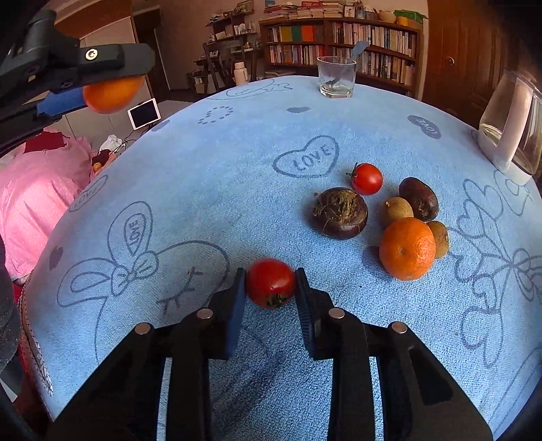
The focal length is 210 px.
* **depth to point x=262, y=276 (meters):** 0.107
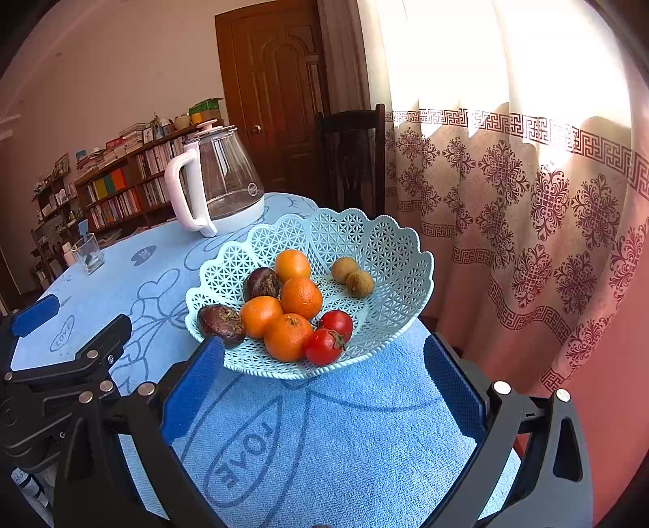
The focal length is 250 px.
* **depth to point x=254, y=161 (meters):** 1.835
